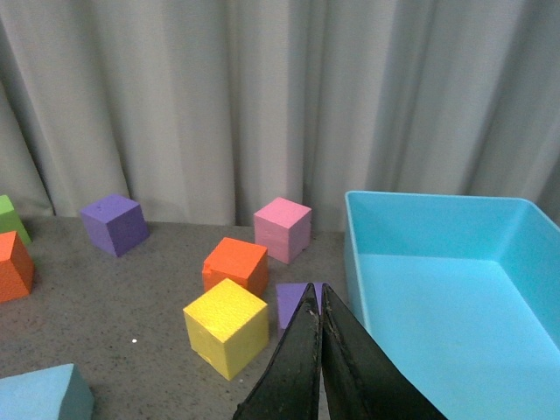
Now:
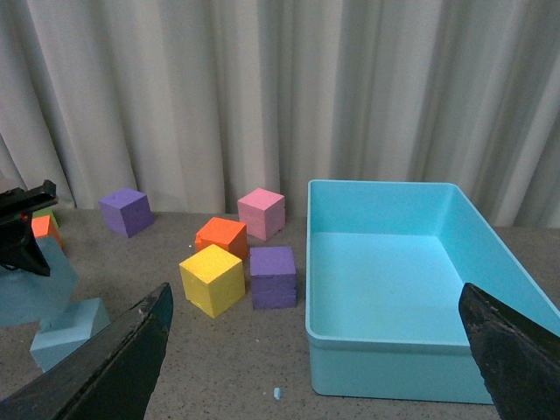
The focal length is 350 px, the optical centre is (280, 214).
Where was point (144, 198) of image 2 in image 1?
[137, 208]
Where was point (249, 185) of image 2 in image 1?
[266, 193]
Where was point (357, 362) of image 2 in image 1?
out of view
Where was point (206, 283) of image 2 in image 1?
[222, 342]
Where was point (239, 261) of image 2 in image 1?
[263, 305]
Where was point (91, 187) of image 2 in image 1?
[72, 193]
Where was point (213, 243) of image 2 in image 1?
[226, 277]
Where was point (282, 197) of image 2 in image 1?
[308, 210]
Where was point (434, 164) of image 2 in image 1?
[488, 170]
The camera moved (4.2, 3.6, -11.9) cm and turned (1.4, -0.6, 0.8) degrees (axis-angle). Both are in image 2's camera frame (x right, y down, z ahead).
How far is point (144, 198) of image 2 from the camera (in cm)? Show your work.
In image 1: (137, 208)
Lens distortion: small
With the camera's turn undone = (137, 208) rotated by (-1.4, 0.6, -0.8) degrees = (141, 219)
Shift in y = 219 - 198 = 21 px
Pixels from centre = 219 - 214 = 5 px
Depth = (focal length × move down - pixels from centre × move ahead) / shift = (350 × 3.6 - 5 × (-11.9)) / 21 = (1260 - (-59.5)) / 21 = 1319.5 / 21 = 62.8 cm
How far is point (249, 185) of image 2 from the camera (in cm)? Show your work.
In image 1: (266, 193)
Lens distortion: small
With the camera's turn undone = (266, 193) rotated by (-1.4, 0.6, -0.8) degrees = (269, 202)
Shift in x = 269 - 249 = 20 px
Pixels from centre = 269 - 280 = -11 px
Depth = (focal length × move right - pixels from centre × move ahead) / shift = (350 × 4.2 - (-11) × (-11.9)) / 20 = (1470 - 130.9) / 20 = 1339.1 / 20 = 67.0 cm
